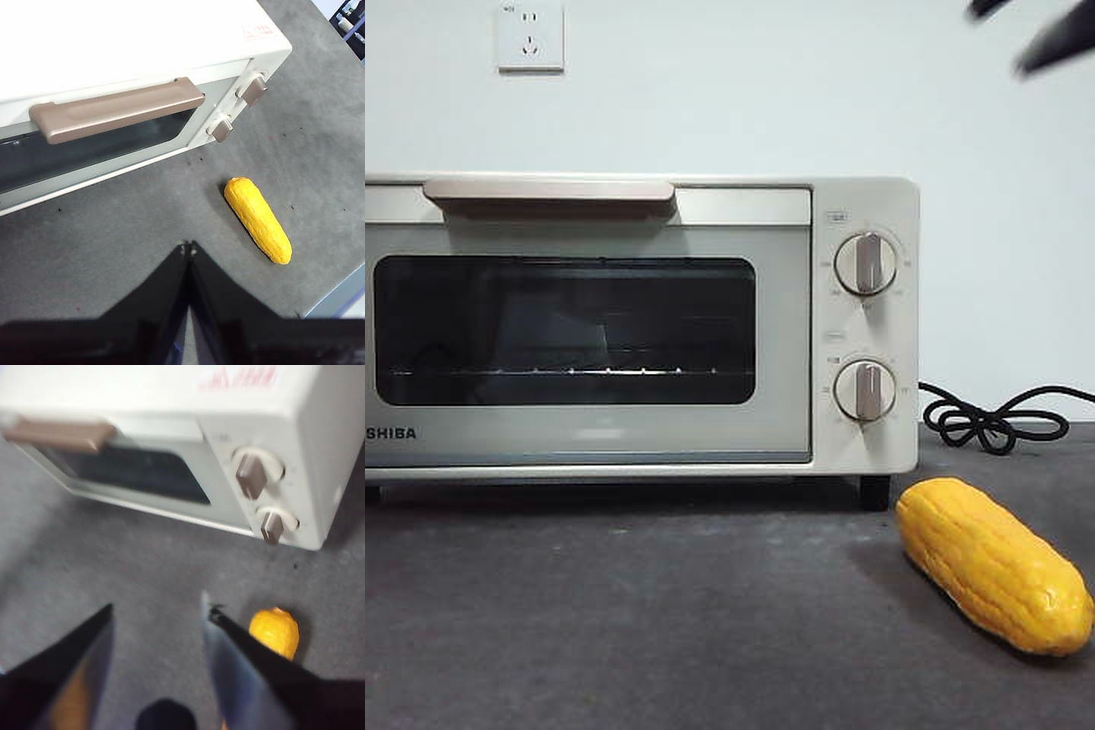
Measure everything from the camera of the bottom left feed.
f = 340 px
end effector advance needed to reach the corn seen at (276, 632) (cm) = 13.8
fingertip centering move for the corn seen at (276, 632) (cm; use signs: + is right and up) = [10.1, -10.7]
